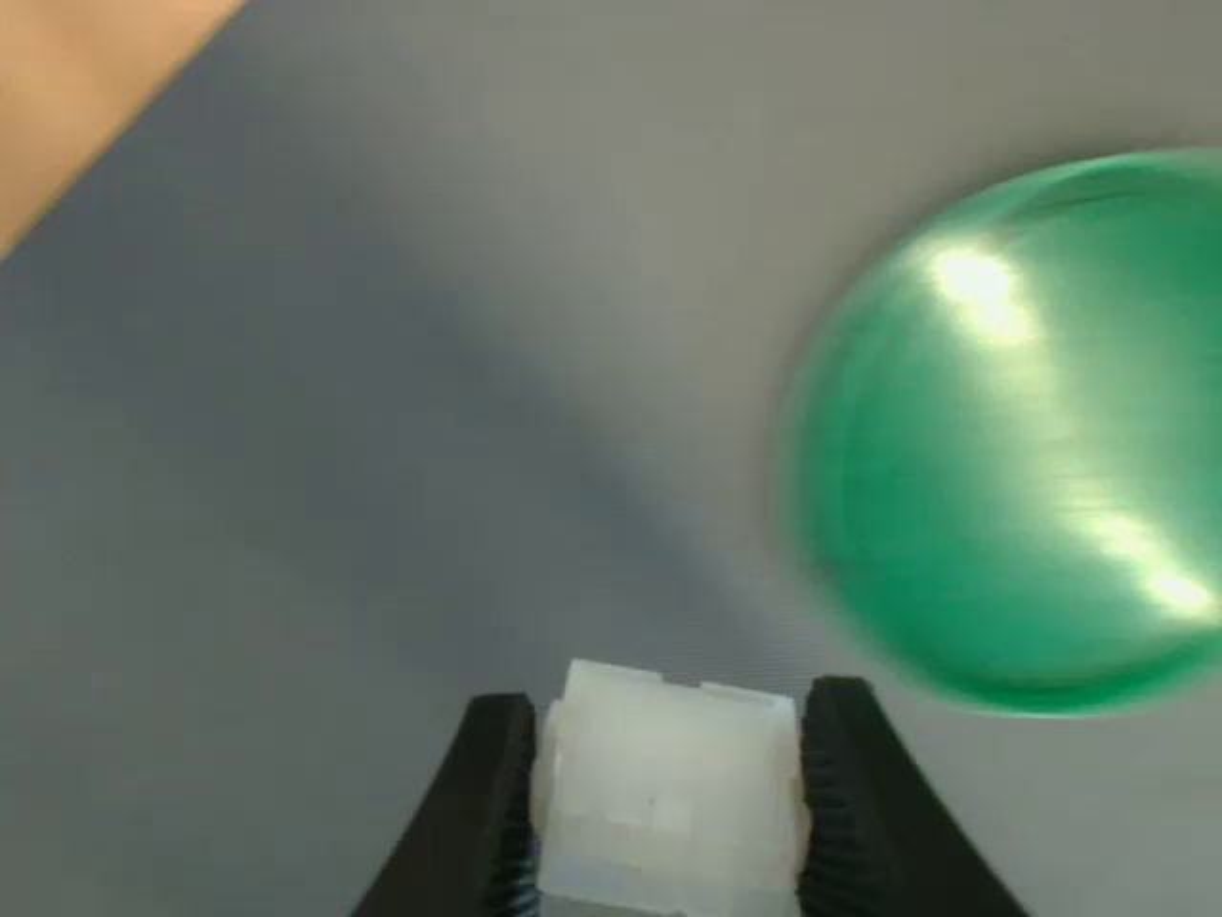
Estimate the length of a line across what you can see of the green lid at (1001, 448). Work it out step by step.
Real size ≈ 8.3 cm
Edges: (1001, 186), (1001, 705)
Size in the image = 705 − 186 = 519 px
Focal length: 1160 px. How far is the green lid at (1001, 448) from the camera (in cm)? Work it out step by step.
Distance from the camera = focal length × real size ÷ size in the image = 1160 × 8.3 ÷ 519 = 18.6 cm
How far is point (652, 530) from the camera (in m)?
0.19
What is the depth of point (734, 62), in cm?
16.8
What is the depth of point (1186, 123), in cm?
17.0
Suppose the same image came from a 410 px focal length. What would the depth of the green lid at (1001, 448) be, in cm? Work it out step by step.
Distance from the camera = focal length × real size ÷ size in the image = 410 × 8.3 ÷ 519 = 6.6 cm
